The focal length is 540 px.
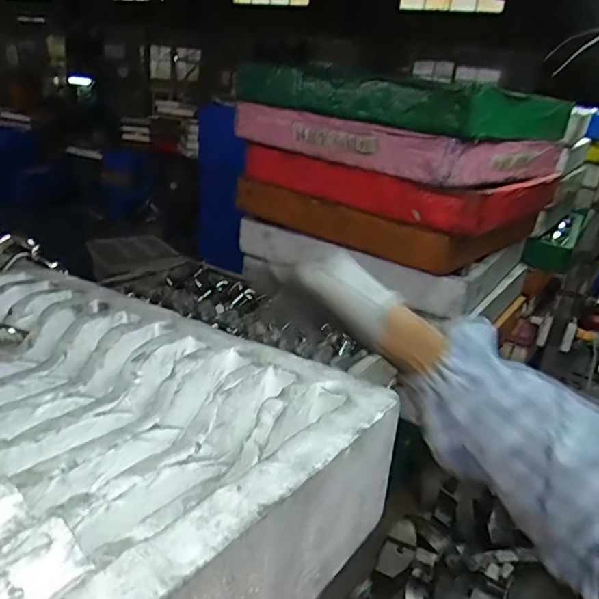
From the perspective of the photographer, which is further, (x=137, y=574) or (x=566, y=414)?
(x=566, y=414)

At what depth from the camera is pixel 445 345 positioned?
0.435 metres

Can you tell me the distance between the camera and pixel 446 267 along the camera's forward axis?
1.057 metres

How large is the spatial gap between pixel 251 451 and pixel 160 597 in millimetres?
117

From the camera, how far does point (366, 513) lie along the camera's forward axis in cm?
29.1

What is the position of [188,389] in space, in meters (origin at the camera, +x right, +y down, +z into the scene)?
(-0.065, 0.053, 0.316)

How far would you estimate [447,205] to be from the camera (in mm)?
939

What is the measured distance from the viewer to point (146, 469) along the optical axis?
0.866 ft

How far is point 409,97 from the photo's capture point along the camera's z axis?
90.8 cm

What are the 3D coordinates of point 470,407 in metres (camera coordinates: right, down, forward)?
(0.135, 0.085, 0.425)

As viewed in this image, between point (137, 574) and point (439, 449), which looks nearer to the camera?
point (137, 574)

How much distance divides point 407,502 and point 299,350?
508 millimetres

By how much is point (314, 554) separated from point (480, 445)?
0.766ft

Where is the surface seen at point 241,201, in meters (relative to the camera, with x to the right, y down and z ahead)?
(-0.139, -0.236, 1.296)

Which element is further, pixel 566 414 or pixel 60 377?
pixel 566 414

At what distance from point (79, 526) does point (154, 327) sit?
0.167m

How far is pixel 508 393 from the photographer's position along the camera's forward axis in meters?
0.428

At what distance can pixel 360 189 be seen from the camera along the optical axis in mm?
1060

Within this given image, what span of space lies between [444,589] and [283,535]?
86.7 cm

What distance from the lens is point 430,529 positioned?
1.077 m

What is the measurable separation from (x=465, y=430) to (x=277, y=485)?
0.265m

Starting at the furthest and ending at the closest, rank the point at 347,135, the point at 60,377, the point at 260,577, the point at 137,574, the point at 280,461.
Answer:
the point at 347,135 → the point at 60,377 → the point at 280,461 → the point at 260,577 → the point at 137,574

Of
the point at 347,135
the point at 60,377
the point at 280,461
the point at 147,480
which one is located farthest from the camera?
the point at 347,135
